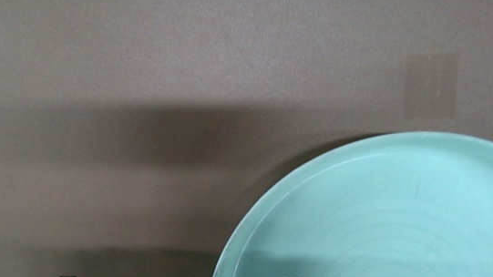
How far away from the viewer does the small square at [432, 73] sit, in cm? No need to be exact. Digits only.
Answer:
16
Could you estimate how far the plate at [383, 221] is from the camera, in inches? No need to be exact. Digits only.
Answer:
7
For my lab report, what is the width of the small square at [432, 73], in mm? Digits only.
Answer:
24
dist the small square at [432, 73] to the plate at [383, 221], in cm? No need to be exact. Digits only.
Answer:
8
